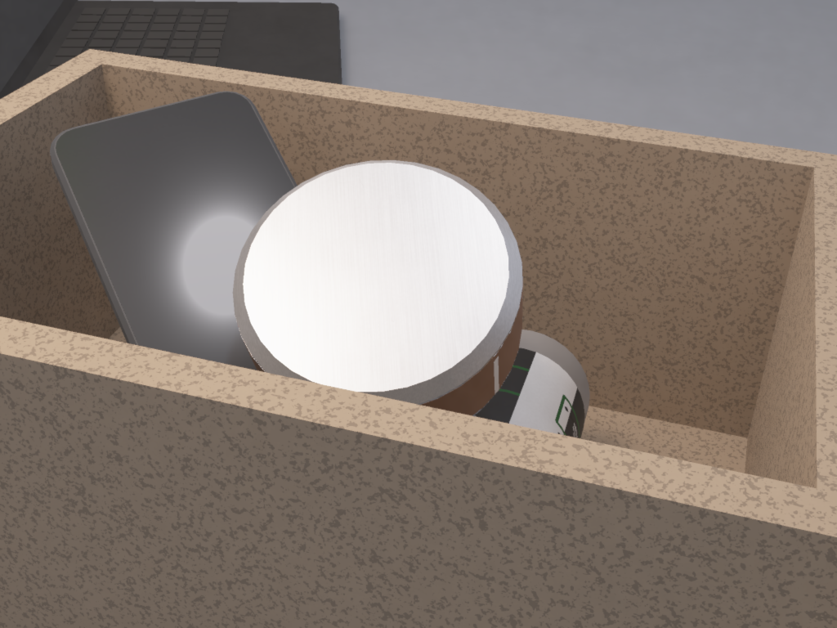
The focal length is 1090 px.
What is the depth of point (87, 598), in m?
0.300
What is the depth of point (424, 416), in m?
0.245
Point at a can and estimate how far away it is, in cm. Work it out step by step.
Pixel: (384, 286)
Opposite edges: (243, 247), (522, 305)
Span in pixels = sqrt((522 - 243)^2 + (305 - 247)^2) = 285 px
Actual span: about 8.4 cm
Depth = focal length * actual span / span in pixels = 1090 * 8.4 / 285 = 32.1 cm
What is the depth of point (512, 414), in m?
0.343
